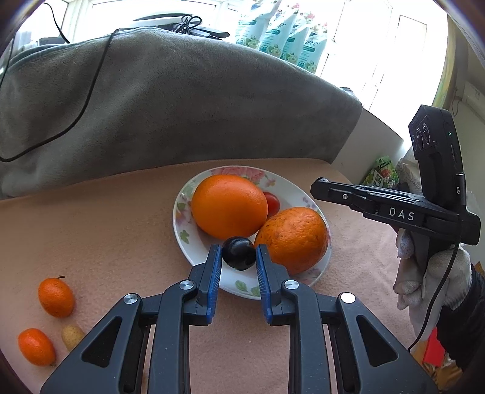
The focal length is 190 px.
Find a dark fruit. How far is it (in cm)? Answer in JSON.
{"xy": [238, 249], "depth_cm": 11.6}
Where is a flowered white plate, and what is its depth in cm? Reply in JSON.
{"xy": [194, 242], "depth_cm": 16.3}
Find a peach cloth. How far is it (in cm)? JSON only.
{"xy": [105, 233], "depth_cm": 15.9}
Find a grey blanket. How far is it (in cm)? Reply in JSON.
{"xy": [172, 99], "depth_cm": 17.0}
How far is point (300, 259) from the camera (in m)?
0.137
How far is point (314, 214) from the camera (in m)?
0.153
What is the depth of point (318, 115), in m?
0.299
